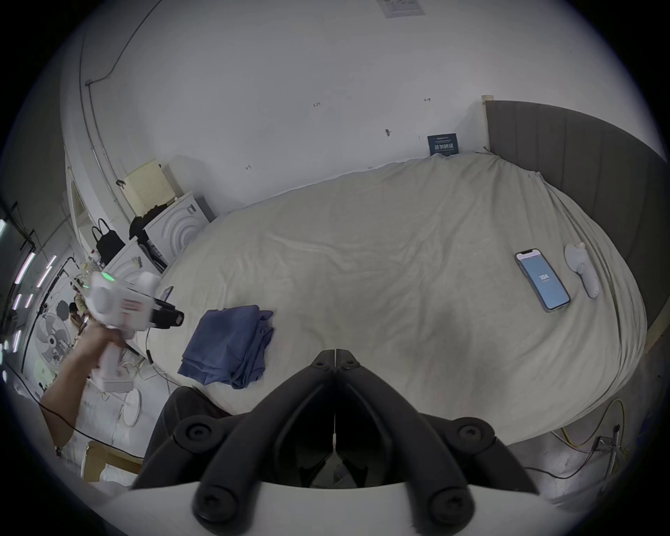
Looking at this photo, what's the depth of the point at <382, 401> in inches? -> Estimated at 2.4 in.
Looking at this photo, what's the depth of the point at <309, 394> in inches? -> Estimated at 2.7 in.
Looking at this photo, what's the depth of the point at <276, 217> in inches? -> Estimated at 33.2 in.
Looking at this photo, what's the depth of the point at <238, 400> in inches? -> Estimated at 11.7 in.
Looking at this photo, what's the depth of the point at <171, 277> in inches? -> Estimated at 33.9 in.
Looking at this photo, what's the depth of the point at <189, 307> in inches? -> Estimated at 22.3 in.
